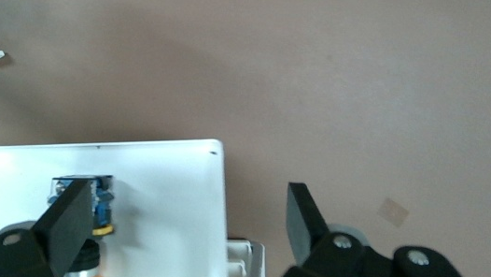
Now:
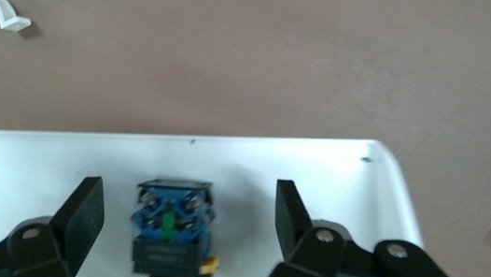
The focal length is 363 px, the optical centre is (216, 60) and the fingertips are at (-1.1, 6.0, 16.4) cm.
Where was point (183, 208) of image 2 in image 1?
[86, 192]
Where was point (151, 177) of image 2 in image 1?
[70, 173]
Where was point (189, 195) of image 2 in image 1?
[88, 183]
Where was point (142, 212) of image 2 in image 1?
[57, 197]
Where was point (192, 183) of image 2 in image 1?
[94, 176]
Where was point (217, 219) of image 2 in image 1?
[117, 200]
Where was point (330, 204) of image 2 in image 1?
[191, 185]
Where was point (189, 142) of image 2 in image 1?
[96, 147]
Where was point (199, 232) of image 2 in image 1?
[95, 208]
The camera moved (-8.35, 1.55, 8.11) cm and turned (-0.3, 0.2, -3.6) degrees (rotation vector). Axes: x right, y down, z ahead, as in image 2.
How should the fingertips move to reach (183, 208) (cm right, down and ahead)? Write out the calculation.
Match in image 1: (86, 192)
Lens distortion: small
With the camera's turn undone = (86, 192) rotated by (0.3, -0.2, 3.6) degrees = (77, 182)
Disparity in x = 77 - 183 = -106 px
Pixels from centre = 77 - 216 = -139 px
Depth = (focal length * move right - pixels from centre * move ahead) / disparity = (363 * (-8.35) - (-139) * 8.11) / (-106) = (-3031.05 - (-1127.29)) / (-106) = -1903.76 / (-106) = 18.0 cm
Right of the camera = (x - centre x) * depth / focal length = (183 - 216) * 18.0 / 363 = -1.6 cm
Down from the camera = (y - centre y) * depth / focal length = (208 - 60) * 18.0 / 363 = 7.3 cm
From the fingertips = (right, down, depth) - fingertips = (-1.6, 7.3, 18.0) - (-1.1, 6.0, 16.4) = (-0.5, 1.3, 1.6) cm
Between the fingers? maybe
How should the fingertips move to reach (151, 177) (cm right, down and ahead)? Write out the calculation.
Match in image 1: (70, 173)
Lens distortion: small
With the camera's turn undone = (70, 173) rotated by (0.3, -0.2, 3.6) degrees = (62, 162)
Disparity in x = 62 - 151 = -89 px
Pixels from centre = 62 - 216 = -154 px
Depth = (focal length * move right - pixels from centre * move ahead) / disparity = (363 * (-8.35) - (-154) * 8.11) / (-89) = (-3031.05 - (-1248.94)) / (-89) = -1782.11 / (-89) = 20.0 cm
Right of the camera = (x - centre x) * depth / focal length = (151 - 216) * 20.0 / 363 = -3.6 cm
Down from the camera = (y - centre y) * depth / focal length = (177 - 60) * 20.0 / 363 = 6.4 cm
From the fingertips = (right, down, depth) - fingertips = (-3.6, 6.4, 20.0) - (-1.1, 6.0, 16.4) = (-2.5, 0.4, 3.6) cm
Between the fingers? no
